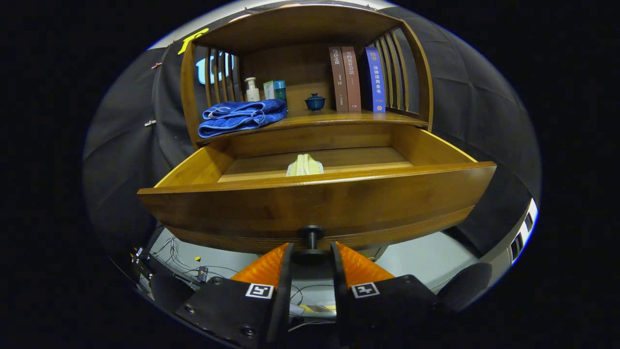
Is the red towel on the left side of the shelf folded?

The towel on the left side of the shelf is folded, but it is blue rather than red.

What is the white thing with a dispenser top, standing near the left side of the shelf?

It is a pump bottle.

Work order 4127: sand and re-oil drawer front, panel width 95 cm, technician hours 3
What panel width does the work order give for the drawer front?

The work order gives a panel width of 95 cm.

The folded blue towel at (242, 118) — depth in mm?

269

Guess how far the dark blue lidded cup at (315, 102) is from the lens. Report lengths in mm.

438

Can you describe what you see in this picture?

My gripper with orange fingers is in front of a wooden cabinet with an open drawer holding a pale, yellowish item, and on the shelf above are a folded blue cloth, some bottles, a small dark lidded pot and a few books.

